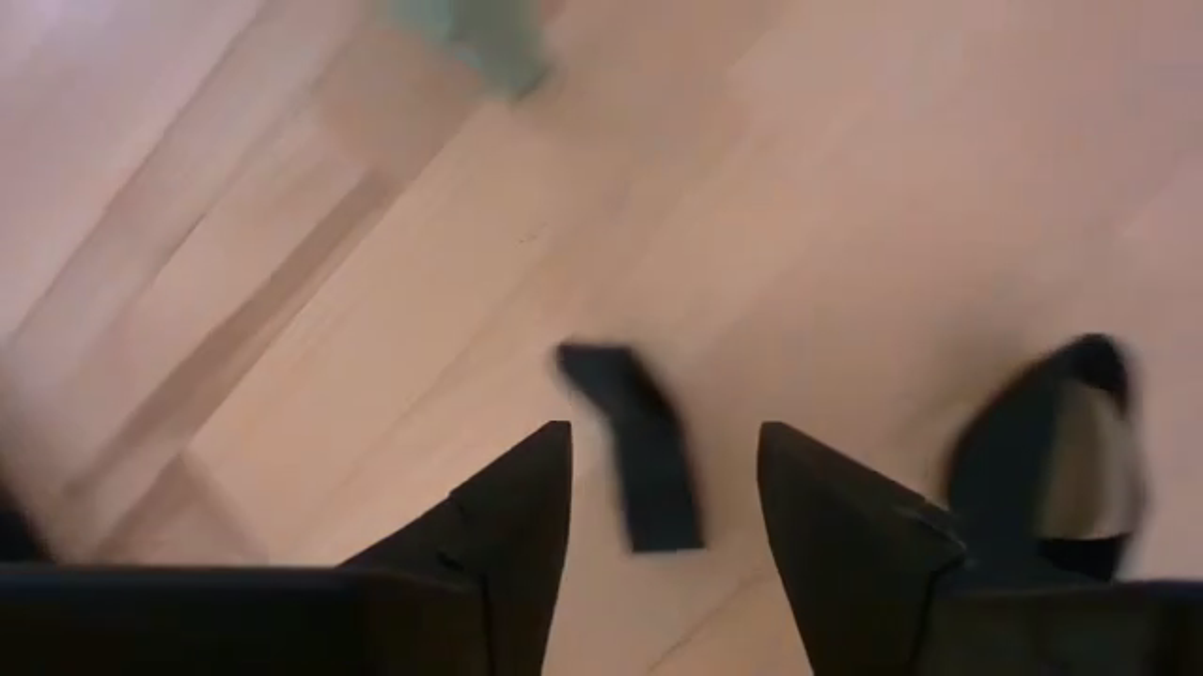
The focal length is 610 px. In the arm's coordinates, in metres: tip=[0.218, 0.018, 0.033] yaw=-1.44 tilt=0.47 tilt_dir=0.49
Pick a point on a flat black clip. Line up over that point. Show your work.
Flat black clip: pixel (636, 451)
Spot straight below the gripper: (679, 434)
Error right in the picture ~ -0.011 m
Error up in the picture ~ -0.005 m
Picture right, in the arm's axes = (cos(yaw), sin(yaw)) = (cos(-1.44), sin(-1.44)) = (0.130, -0.991)
Picture up, in the arm's axes = (-sin(yaw), cos(yaw)) = (0.991, 0.130)
Move = error right * picture right + error up * picture up = -0.011 * (0.130, -0.991) + (-0.005) * (0.991, 0.130) = (-0.006, 0.010) m
Target = tip + move = (0.218, 0.018) + (-0.006, 0.010) = (0.212, 0.028) m
Distance to move = sqrt((-0.006)**2 + 0.010**2) = 0.012 m
Lined up before moving (within 0.02 m)? 0.012 < 0.02, so yes
